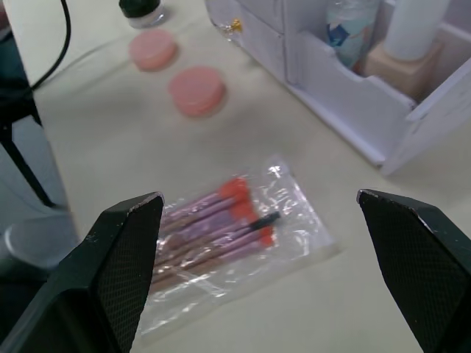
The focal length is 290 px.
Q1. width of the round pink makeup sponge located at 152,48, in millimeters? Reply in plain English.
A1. The round pink makeup sponge located at 152,48 is approximately 52 mm in width.

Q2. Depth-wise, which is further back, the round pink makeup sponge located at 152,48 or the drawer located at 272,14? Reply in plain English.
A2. Out of the round pink makeup sponge located at 152,48 and the drawer located at 272,14, the one further from the camera is the round pink makeup sponge.

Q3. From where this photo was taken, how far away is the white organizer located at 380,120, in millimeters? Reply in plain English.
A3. In this image, the depth of the white organizer located at 380,120 is roughly 193 mm.

